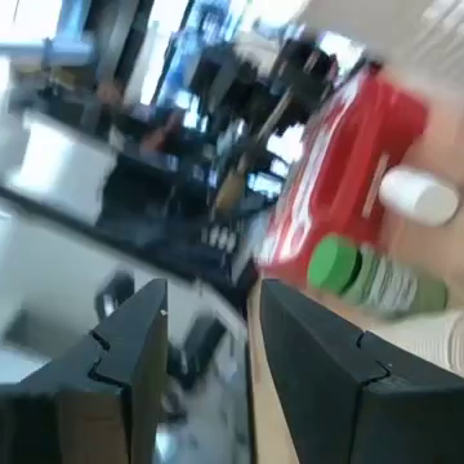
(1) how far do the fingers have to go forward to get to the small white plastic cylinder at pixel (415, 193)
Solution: 0.243 meters.
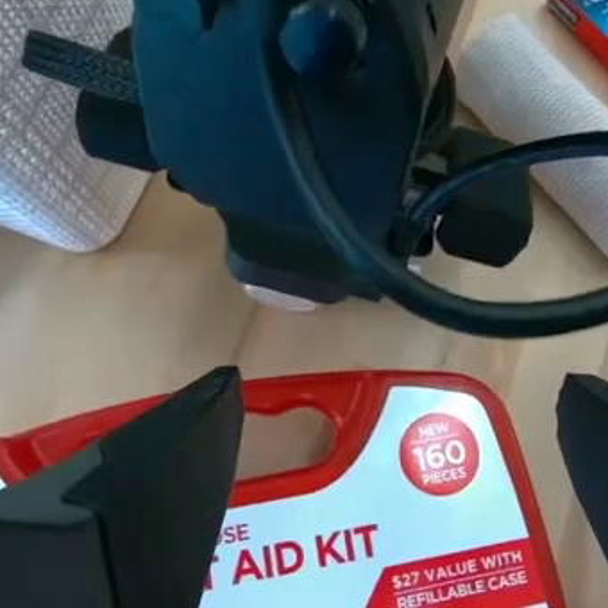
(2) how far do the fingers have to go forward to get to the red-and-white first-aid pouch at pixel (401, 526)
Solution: 0.080 meters.
